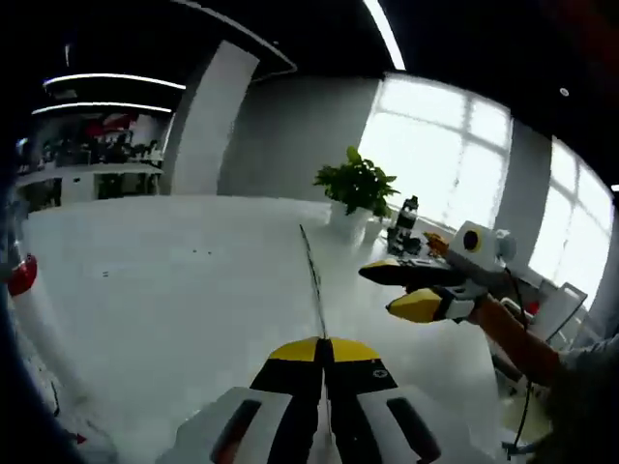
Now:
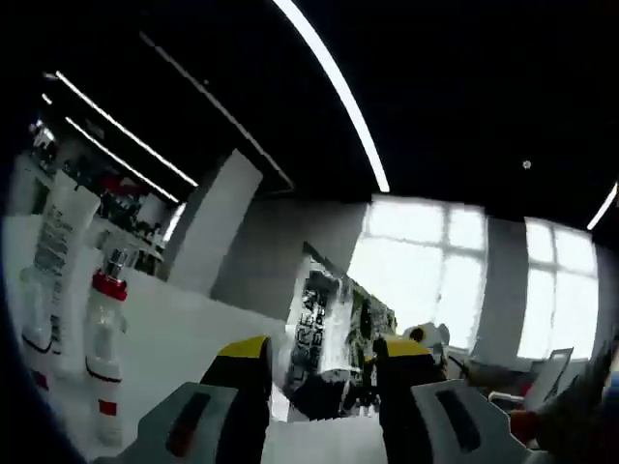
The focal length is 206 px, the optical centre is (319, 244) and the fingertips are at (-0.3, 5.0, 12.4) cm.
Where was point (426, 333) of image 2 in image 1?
[480, 240]
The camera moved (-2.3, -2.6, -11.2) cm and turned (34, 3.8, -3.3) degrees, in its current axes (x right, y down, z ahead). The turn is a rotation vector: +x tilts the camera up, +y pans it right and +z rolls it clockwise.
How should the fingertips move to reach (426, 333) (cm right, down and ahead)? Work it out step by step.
Same point in image 1: (480, 240)
Lens distortion: too large to triangulate
Depth ~ 26.6 cm
Right of the camera ~ 16.5 cm
Down from the camera ~ 13.8 cm
From the fingertips = (right, down, depth) - fingertips = (16.5, 13.8, 26.6) - (-0.3, 5.0, 12.4) = (16.8, 8.8, 14.2) cm
Between the fingers? no
